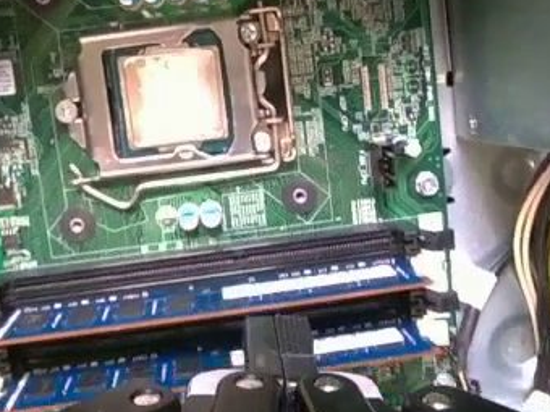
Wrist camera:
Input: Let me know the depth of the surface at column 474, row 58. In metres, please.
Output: It's roughly 0.208 metres from the lens.
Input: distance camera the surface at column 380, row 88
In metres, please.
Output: It's about 0.215 metres away.
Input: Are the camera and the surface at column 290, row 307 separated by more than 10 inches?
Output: no
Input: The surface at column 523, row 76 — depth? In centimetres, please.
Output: It's about 18.0 centimetres away.
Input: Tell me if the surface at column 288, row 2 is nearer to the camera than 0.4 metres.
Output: yes
